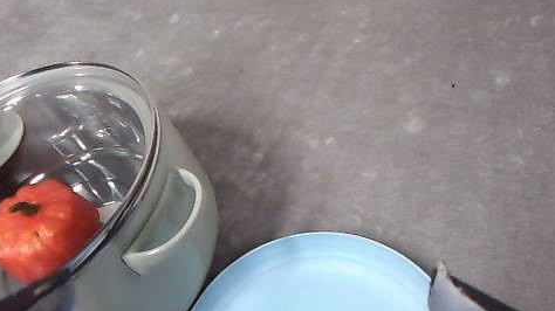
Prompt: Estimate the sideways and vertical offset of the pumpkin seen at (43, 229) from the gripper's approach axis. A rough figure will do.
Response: Left: 15 cm; down: 10 cm.

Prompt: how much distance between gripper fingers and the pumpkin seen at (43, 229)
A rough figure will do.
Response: 29 cm.

